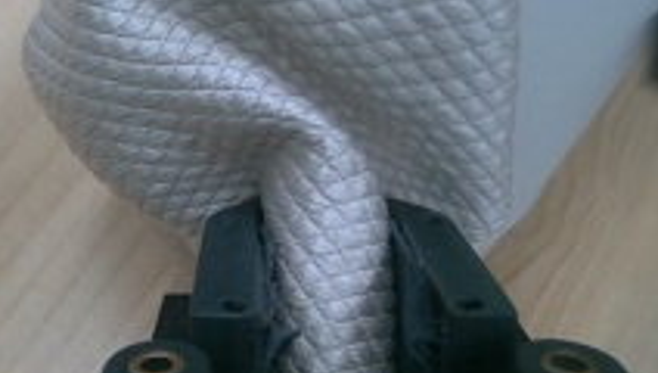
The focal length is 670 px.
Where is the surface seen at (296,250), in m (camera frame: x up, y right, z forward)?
(-0.008, -0.004, 0.082)

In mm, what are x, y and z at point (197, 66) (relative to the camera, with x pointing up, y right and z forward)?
(15, -17, 84)

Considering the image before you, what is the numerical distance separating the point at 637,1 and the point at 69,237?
0.134 meters

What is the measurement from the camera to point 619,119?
0.696ft

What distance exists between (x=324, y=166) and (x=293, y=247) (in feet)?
0.035

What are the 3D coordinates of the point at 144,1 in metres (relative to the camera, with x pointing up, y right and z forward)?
(0.024, -0.024, 0.085)

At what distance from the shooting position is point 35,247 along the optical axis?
0.541 ft

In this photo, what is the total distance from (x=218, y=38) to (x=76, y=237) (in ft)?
0.335

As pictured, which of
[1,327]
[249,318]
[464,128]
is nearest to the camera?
[249,318]

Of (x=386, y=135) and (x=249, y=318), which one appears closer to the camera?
(x=249, y=318)

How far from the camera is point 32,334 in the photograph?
153 mm

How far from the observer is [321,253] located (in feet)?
0.266

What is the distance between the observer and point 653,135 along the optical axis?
0.211 metres

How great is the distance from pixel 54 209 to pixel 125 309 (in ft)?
0.114

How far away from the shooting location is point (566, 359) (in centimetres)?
6.5

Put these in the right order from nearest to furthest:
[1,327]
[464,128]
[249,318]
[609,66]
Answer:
[249,318] < [464,128] < [609,66] < [1,327]

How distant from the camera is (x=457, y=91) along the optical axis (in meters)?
0.086

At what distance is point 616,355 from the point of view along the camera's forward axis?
0.564ft

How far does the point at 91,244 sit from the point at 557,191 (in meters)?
0.128

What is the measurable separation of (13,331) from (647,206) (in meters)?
0.172

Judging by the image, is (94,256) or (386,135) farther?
(94,256)

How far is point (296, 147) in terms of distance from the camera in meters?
0.085
